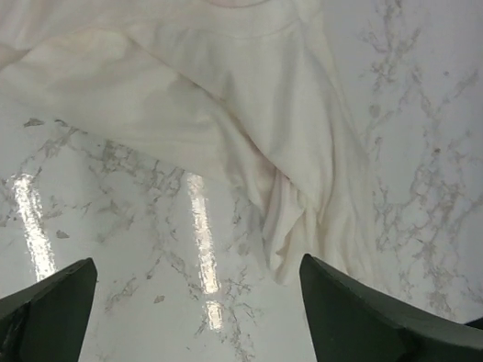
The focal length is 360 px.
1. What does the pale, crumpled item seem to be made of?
Soft cloth
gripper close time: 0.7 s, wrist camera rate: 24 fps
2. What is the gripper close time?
0.7 s
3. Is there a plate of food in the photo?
No, there is no plate of food in the photo.
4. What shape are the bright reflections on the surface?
Long, narrow strips
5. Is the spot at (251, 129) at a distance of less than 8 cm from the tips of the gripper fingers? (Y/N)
N
